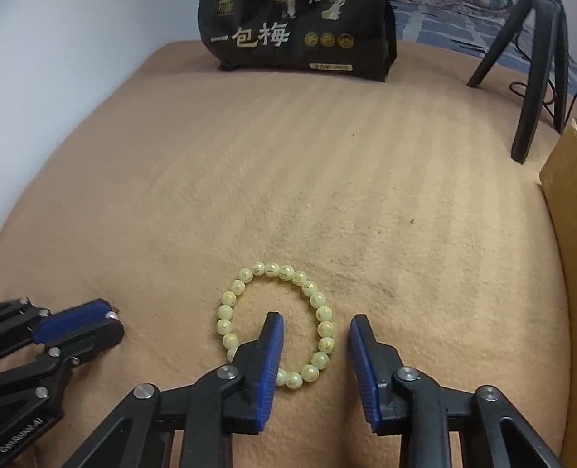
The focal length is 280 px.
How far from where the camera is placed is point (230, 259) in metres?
0.154

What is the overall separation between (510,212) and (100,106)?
577 mm

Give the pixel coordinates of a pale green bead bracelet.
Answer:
(325, 329)

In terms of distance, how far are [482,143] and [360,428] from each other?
0.219 metres

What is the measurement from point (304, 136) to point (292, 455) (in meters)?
0.205

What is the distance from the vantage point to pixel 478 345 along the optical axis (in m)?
0.101

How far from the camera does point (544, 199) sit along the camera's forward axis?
0.449 ft

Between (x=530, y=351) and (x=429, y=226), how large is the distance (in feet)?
0.300

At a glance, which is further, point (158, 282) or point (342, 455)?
point (158, 282)

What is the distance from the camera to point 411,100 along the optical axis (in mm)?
219

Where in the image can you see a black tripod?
[537, 59]

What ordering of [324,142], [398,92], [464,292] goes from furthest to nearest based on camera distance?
1. [398,92]
2. [324,142]
3. [464,292]

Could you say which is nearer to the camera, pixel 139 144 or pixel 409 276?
pixel 409 276

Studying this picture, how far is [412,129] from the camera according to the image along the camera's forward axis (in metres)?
0.194

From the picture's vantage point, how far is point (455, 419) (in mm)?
56

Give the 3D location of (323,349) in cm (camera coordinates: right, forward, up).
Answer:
(1.5, 11.3, -5.0)

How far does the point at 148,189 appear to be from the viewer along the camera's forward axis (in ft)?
0.673

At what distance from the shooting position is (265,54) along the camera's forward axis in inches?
10.95

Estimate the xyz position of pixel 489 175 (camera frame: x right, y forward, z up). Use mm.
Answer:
(140, 157, 43)
